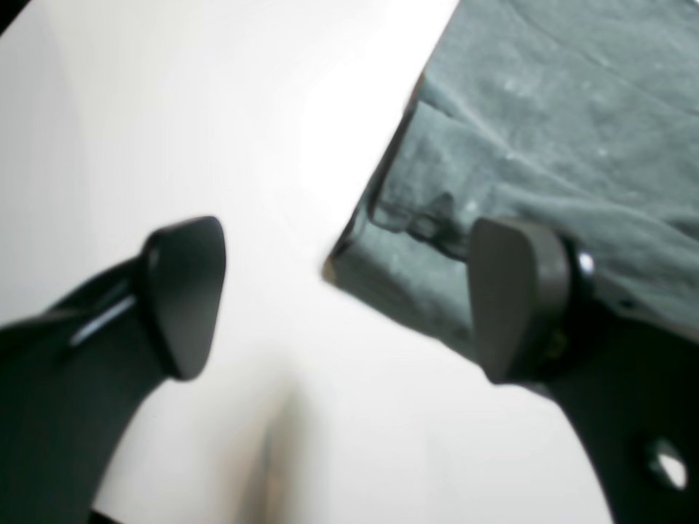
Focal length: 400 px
Query: Give the depth of the t-shirt @ column 606, row 145 relative to the camera.
Options: 233 mm | 335 mm
Result: 233 mm
Query: Depth-wise, which is further back, the spot at pixel column 441, row 34 or the spot at pixel column 4, row 311?
Options: the spot at pixel column 441, row 34 | the spot at pixel column 4, row 311
Result: the spot at pixel column 441, row 34
Query: Camera-to-spot at pixel column 533, row 397 range?
Options: 204 mm | 331 mm | 874 mm | 538 mm
Result: 204 mm
Query: So how far away from us is the spot at pixel column 103, row 56 in this picture?
Options: 65 mm | 36 mm | 116 mm | 208 mm
Result: 208 mm
Query: From where this photo was taken, how far away is the spot at pixel column 40, row 225?
Options: 280 mm | 414 mm | 189 mm
Result: 189 mm
Query: Find the depth of the spot at pixel column 294, row 252.
Options: 107 mm | 202 mm | 56 mm
Result: 202 mm
Query: depth of the spot at pixel column 60, row 199
Options: 307 mm | 193 mm
Result: 193 mm
